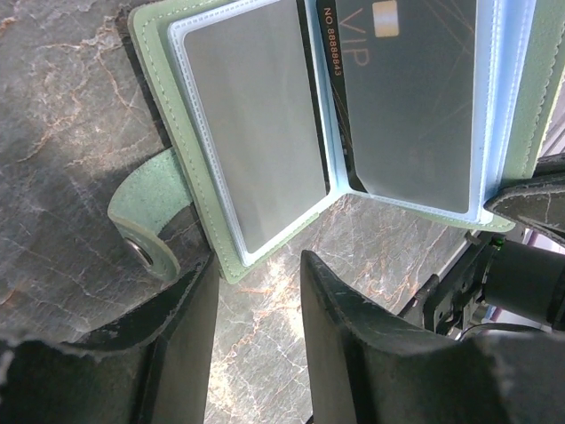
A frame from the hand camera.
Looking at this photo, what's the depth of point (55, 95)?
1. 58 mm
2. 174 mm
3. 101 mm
3
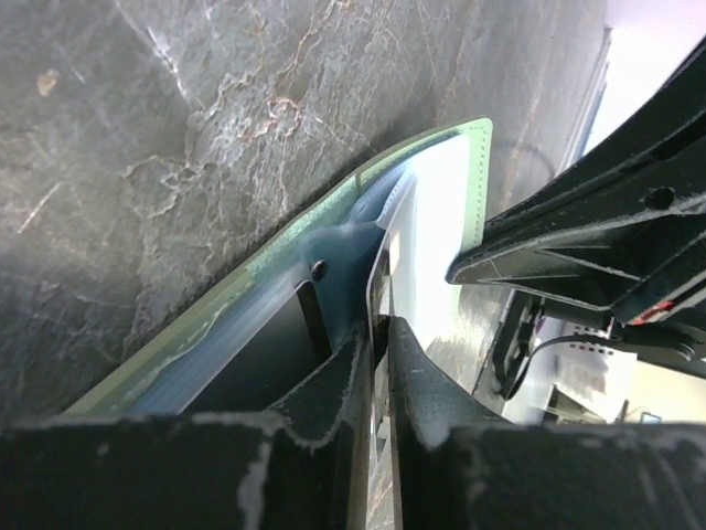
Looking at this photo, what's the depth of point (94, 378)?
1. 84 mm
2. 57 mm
1
